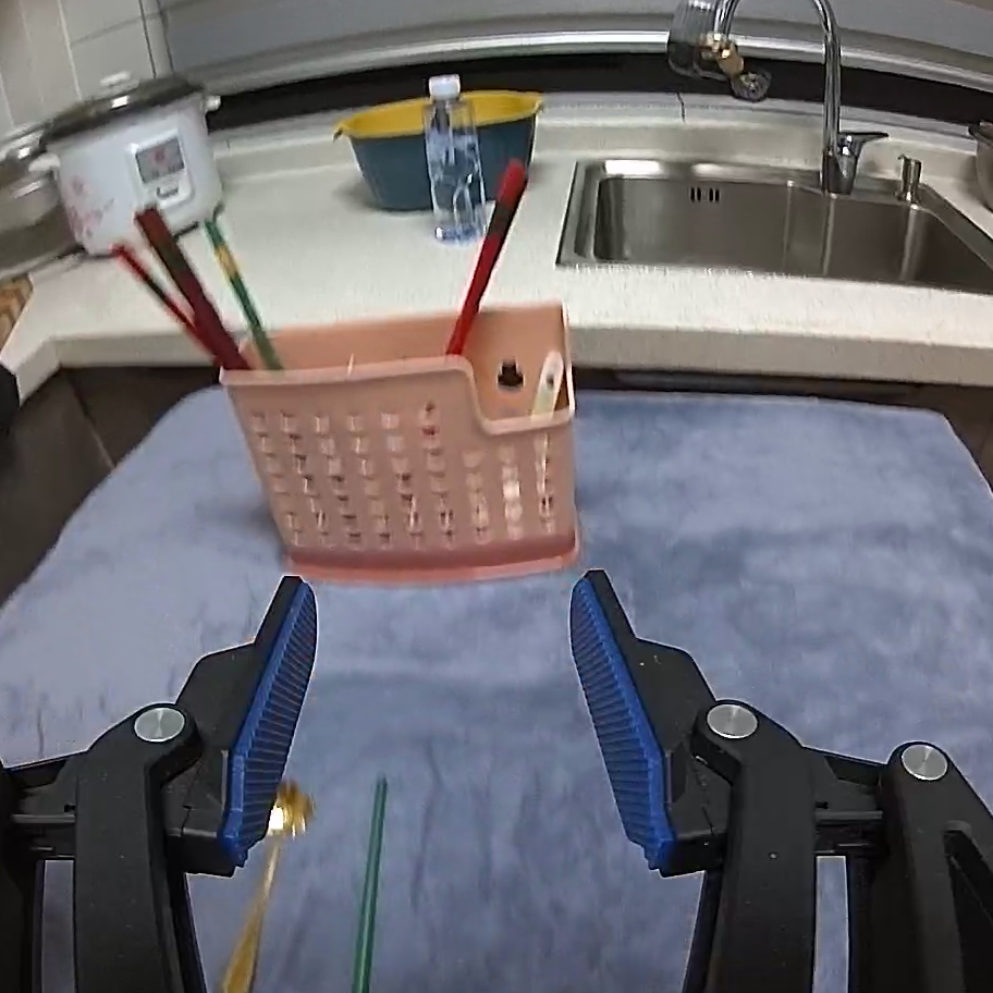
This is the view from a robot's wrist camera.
Of the pink utensil caddy and the green chopstick, the camera is farther from the pink utensil caddy.
The pink utensil caddy measures 178 mm across.
The pink utensil caddy at x=418, y=469 and the green chopstick at x=365, y=931 sit about 234 mm from each other.
